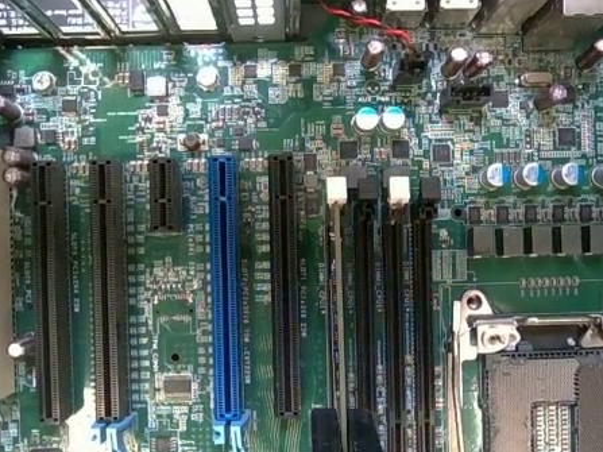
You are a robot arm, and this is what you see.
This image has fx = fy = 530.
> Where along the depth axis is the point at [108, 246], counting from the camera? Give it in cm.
around 18.2 cm
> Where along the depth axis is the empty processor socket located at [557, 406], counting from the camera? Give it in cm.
around 18.6 cm
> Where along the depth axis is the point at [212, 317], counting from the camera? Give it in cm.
around 18.0 cm
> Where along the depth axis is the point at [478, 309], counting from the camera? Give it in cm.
around 18.9 cm
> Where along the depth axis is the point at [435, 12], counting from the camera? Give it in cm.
around 18.6 cm
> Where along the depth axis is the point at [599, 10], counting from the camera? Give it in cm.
around 16.8 cm
